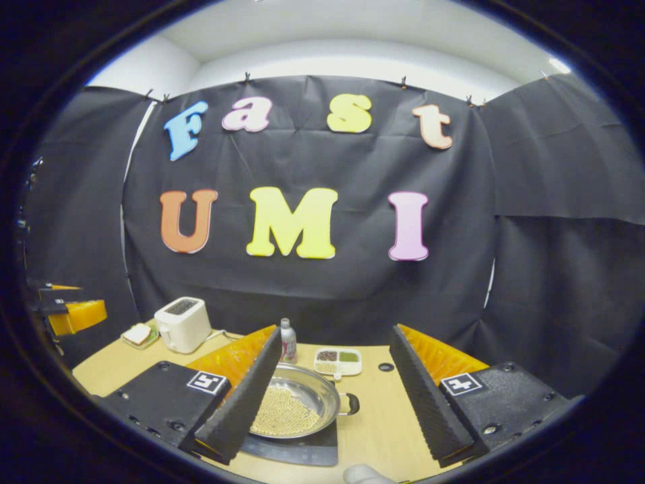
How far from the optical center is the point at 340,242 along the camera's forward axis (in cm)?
84.9

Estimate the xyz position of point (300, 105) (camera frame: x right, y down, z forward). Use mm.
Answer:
(-120, -760, 872)

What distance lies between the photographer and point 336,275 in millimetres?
846

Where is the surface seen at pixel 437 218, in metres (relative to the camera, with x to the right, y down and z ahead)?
(0.460, -0.112, 0.788)

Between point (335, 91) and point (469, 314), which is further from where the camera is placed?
point (335, 91)

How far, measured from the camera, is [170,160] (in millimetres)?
856

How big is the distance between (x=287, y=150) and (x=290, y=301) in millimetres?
729

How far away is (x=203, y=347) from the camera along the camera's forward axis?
25.87 inches

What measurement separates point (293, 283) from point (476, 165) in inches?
40.60

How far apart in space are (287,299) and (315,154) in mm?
701

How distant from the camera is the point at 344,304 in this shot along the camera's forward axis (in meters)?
0.844

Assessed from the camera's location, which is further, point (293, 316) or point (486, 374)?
point (293, 316)

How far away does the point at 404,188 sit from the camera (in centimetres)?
82.5

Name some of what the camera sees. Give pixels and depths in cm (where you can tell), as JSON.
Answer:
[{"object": "black induction cooktop", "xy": [300, 454]}, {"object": "steel pot", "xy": [297, 405], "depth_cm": 37.8}]

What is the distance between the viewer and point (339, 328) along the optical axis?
2.809 ft

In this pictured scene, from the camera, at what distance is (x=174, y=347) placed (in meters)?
0.531

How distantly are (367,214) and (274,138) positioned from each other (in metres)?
0.579

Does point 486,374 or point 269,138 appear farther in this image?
point 269,138
